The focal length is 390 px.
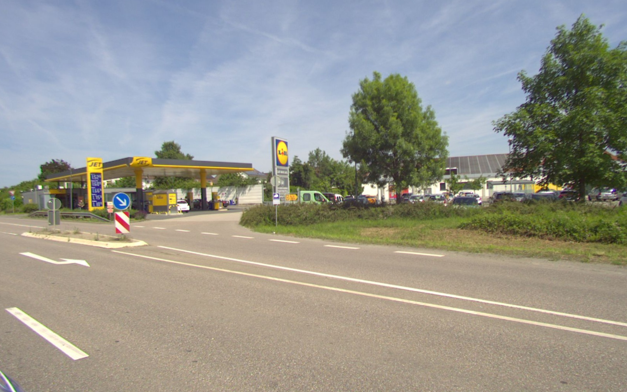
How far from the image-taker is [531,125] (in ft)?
62.4

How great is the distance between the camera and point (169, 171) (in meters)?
46.0

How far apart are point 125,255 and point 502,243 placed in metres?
12.1

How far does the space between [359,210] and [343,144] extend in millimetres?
3776

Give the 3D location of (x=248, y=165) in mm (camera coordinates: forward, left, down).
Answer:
(52110, 8615, -4016)

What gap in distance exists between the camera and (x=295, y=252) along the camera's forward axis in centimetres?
1179

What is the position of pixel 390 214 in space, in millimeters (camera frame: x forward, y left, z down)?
(19400, -3857, 924)

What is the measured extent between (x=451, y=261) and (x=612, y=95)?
1425 cm

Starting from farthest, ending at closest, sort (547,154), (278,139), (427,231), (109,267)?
(278,139), (547,154), (427,231), (109,267)

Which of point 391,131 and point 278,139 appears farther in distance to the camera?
point 278,139

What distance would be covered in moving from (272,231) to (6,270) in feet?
37.5

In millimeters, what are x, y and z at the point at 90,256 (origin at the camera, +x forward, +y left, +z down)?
(11492, 6538, 1732)

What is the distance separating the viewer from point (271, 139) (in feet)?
92.9

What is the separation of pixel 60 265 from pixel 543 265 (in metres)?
11.5

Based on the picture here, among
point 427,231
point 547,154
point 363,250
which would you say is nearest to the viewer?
point 363,250

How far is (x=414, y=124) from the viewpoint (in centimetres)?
1923

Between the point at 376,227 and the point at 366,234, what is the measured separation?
1.07 meters

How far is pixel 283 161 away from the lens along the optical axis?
95.6 feet

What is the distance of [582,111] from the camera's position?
1683 centimetres

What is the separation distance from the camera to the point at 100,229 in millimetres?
25649

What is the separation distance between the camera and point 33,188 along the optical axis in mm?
72230

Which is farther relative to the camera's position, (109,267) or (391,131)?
(391,131)

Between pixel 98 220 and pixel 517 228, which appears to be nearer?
pixel 517 228
